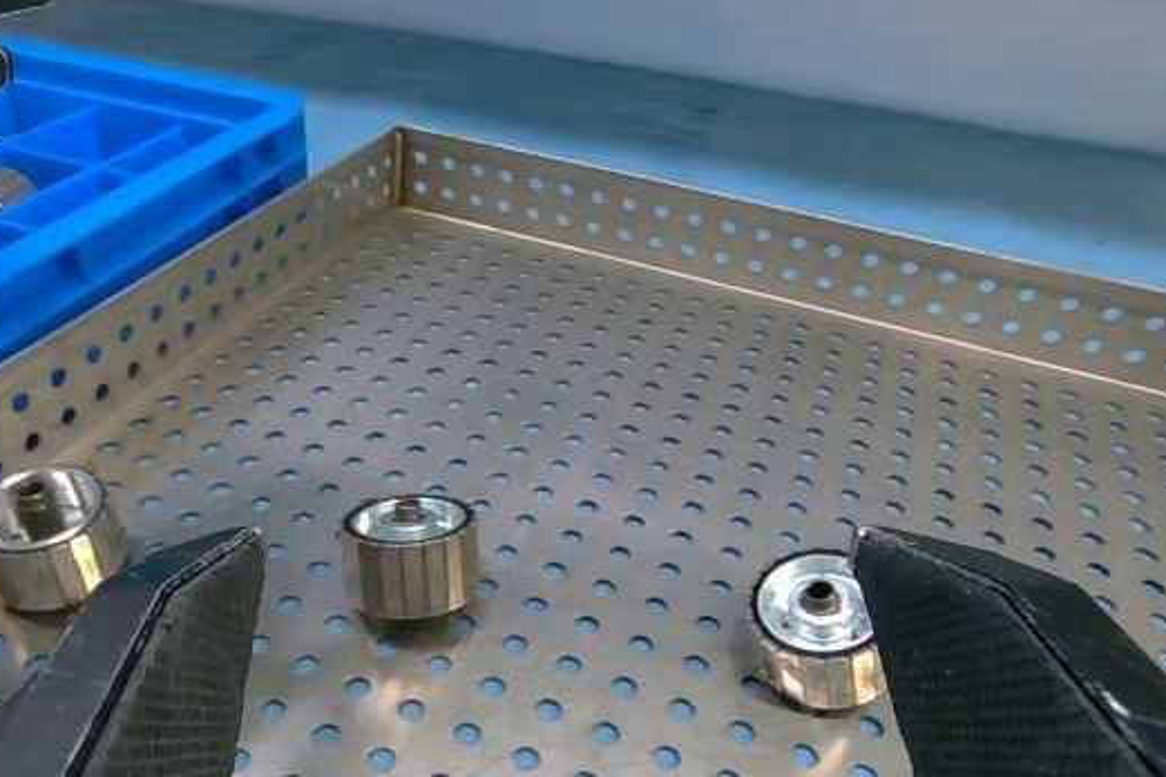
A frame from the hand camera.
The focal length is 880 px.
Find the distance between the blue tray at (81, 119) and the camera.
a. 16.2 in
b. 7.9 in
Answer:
a. 16.2 in
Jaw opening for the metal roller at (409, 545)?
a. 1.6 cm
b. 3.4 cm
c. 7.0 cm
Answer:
b. 3.4 cm
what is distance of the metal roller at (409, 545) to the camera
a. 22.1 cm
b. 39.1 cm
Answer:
a. 22.1 cm
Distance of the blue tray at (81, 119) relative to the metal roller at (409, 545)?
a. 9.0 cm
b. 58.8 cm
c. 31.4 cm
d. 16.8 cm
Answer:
c. 31.4 cm
